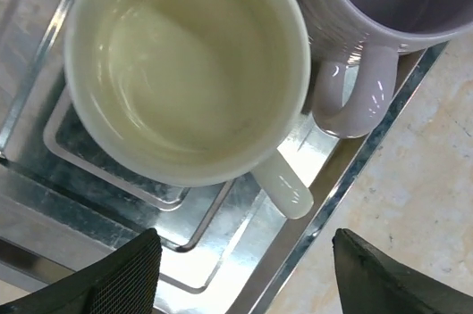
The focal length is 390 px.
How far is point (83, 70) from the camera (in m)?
0.136
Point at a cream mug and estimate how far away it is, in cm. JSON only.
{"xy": [186, 44], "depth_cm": 21.4}
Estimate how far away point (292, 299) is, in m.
0.273
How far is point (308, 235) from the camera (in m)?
0.256
